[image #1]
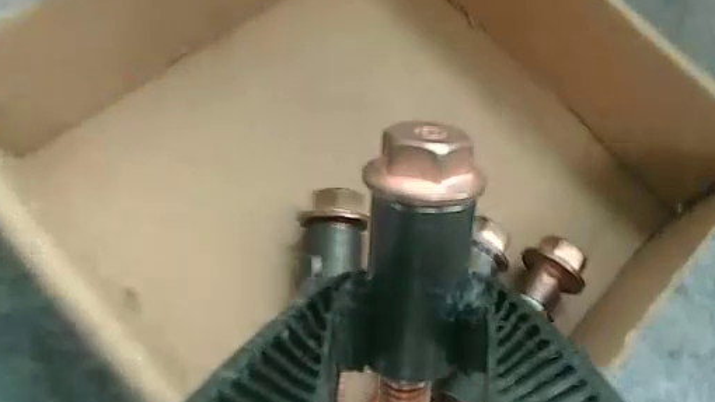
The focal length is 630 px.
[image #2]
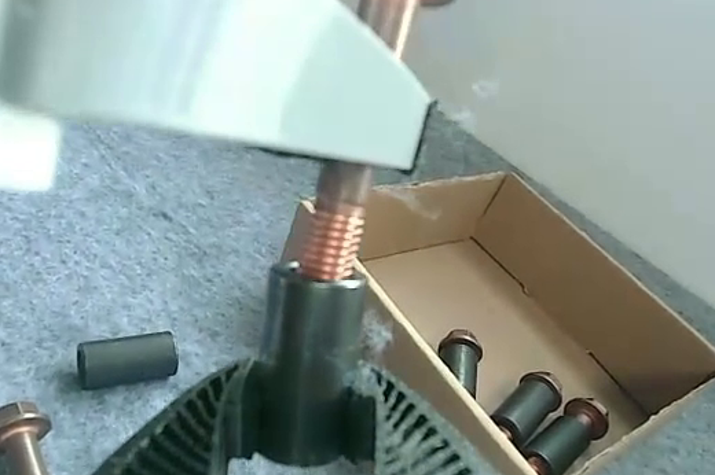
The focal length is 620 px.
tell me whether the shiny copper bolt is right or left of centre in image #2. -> left
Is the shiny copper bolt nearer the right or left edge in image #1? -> right
